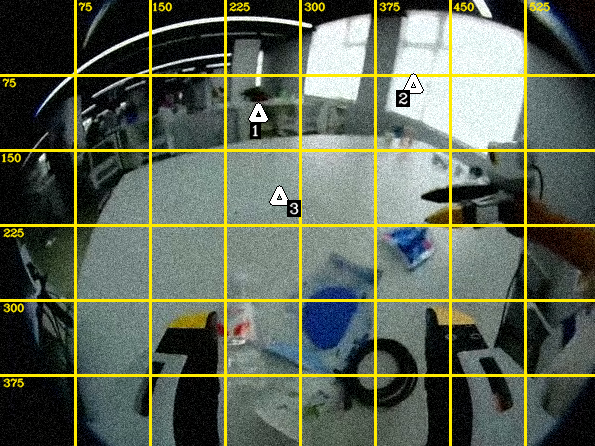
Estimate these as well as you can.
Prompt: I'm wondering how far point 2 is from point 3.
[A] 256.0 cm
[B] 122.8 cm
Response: A

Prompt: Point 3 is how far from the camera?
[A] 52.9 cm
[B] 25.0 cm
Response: A

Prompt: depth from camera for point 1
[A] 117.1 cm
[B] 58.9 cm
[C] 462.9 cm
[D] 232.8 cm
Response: C

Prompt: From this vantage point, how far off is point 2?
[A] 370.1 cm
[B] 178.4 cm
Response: B

